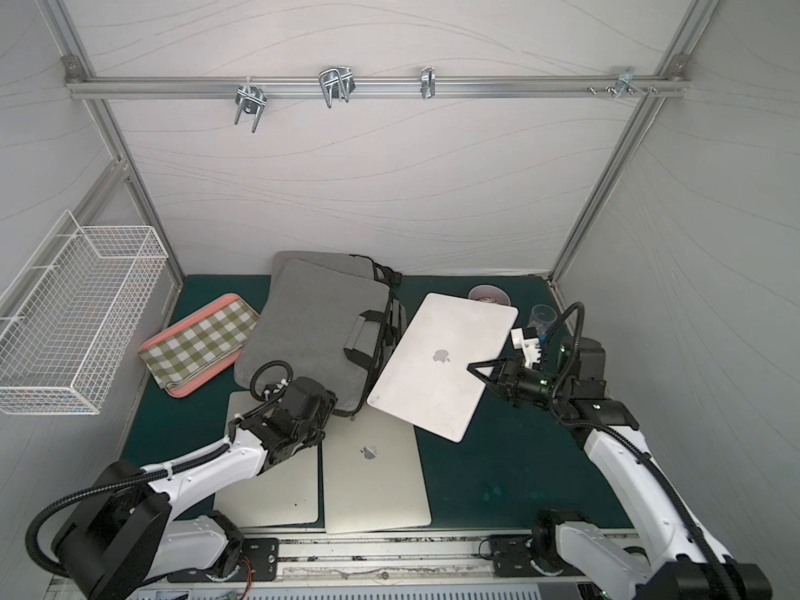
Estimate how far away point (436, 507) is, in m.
0.81
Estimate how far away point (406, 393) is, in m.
0.82
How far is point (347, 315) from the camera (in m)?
1.01
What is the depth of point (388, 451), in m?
0.88
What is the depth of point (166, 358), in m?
1.04
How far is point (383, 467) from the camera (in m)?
0.86
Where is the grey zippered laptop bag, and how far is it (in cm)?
(364, 266), 116.0 cm
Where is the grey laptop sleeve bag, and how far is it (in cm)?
(341, 330), 98.1 cm
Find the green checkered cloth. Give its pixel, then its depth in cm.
(177, 358), 104.2 cm
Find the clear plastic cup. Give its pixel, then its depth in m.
(539, 317), 1.068 m
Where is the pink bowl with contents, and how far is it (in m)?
(494, 294), 1.143 m
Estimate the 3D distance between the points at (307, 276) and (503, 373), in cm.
58.4
